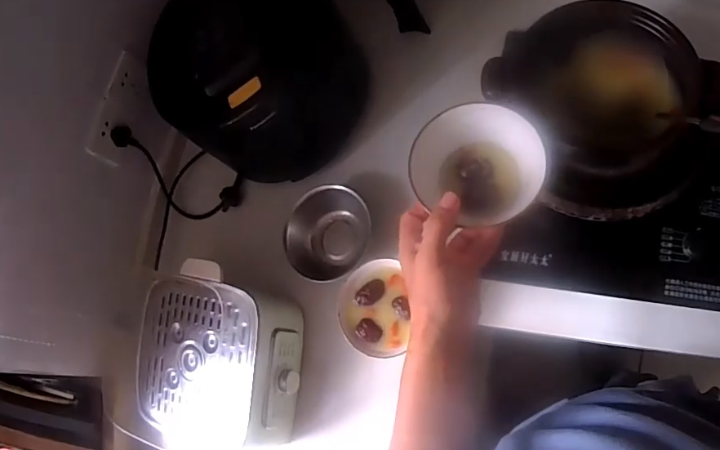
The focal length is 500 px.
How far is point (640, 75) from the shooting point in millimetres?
509

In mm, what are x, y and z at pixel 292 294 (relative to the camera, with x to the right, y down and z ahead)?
(-103, 99, 746)

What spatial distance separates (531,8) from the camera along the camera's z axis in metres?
0.72

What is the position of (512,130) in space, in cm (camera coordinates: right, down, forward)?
(13.6, -8.8, 44.1)

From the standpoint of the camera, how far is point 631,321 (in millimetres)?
567

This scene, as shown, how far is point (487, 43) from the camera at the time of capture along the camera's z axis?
0.78 m

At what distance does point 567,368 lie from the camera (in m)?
1.18

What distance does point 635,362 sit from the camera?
49.18 inches

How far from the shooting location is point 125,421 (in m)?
0.71

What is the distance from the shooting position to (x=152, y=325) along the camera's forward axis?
0.72 metres

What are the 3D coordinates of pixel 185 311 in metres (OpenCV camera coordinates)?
(-0.262, 0.116, 0.700)

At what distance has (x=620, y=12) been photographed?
1.646 ft
